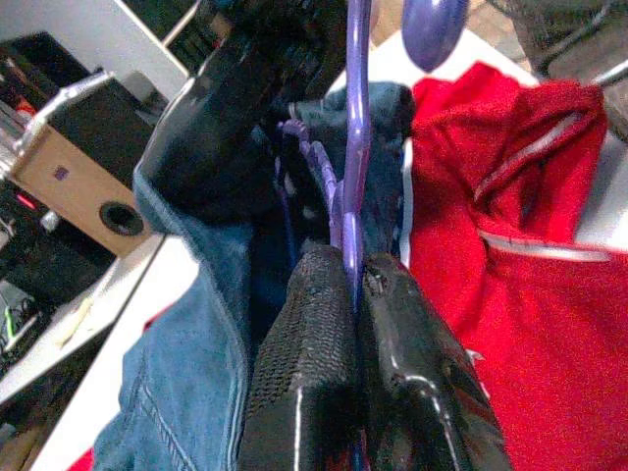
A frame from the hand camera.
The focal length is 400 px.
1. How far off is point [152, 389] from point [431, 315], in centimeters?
25.7
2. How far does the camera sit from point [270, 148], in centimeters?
20.1
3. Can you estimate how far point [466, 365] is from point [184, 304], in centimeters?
26.7
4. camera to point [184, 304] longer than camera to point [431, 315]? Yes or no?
yes
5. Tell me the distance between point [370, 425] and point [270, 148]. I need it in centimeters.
16.2
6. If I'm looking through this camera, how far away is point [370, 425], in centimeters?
6.0
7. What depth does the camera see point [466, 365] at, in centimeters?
6.2
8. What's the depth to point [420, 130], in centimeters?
30.2
